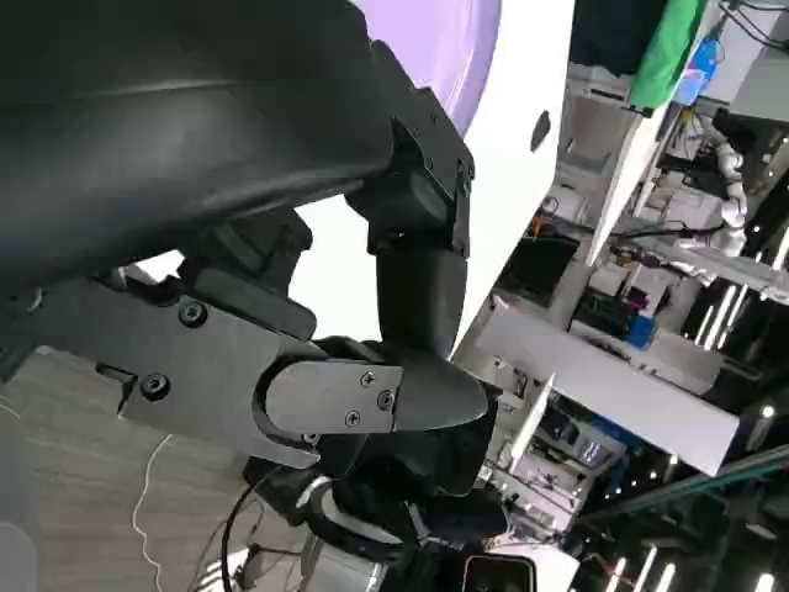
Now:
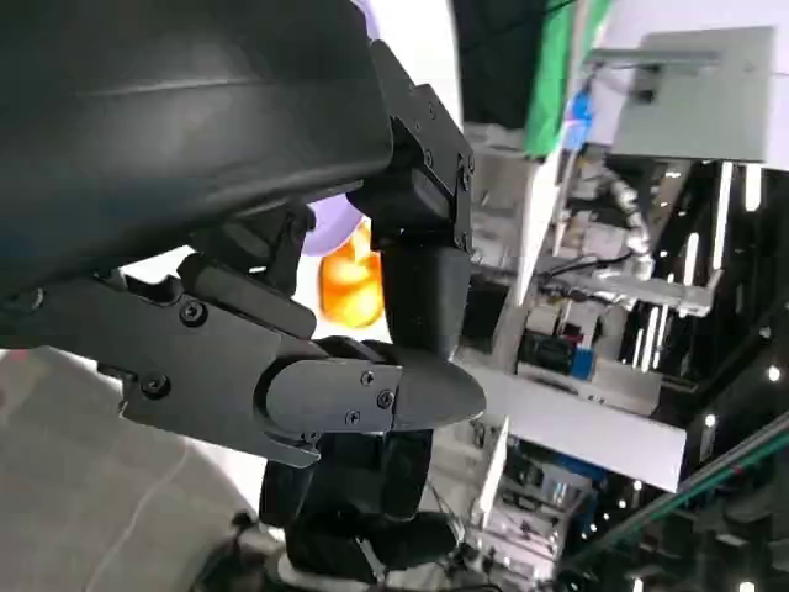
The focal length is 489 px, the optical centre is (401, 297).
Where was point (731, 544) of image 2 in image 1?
[761, 535]
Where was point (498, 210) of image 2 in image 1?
[585, 160]
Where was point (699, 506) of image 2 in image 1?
[735, 493]
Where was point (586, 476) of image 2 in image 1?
[621, 442]
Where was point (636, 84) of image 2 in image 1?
[778, 32]
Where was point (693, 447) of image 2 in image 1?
[743, 434]
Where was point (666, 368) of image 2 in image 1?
[731, 350]
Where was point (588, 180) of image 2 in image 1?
[691, 139]
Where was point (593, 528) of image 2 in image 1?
[618, 491]
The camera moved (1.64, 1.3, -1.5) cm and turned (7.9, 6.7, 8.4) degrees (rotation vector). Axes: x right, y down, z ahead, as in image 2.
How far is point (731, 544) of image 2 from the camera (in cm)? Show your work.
Match in image 1: (761, 535)
Lens distortion: small
With the camera's turn undone = (761, 535) rotated by (-7.9, -6.7, -8.4) degrees = (735, 548)
Disparity in x = 735 − 731 = 4 px, too small to triangulate
Depth ≈ 379.9 cm
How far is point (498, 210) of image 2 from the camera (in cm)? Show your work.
Match in image 1: (585, 160)
Lens distortion: small
With the camera's turn undone = (585, 160) rotated by (-7.9, -6.7, -8.4) degrees = (502, 214)
Disparity in x = 502 − 498 = 4 px, too small to triangulate
Depth ≈ 147.5 cm
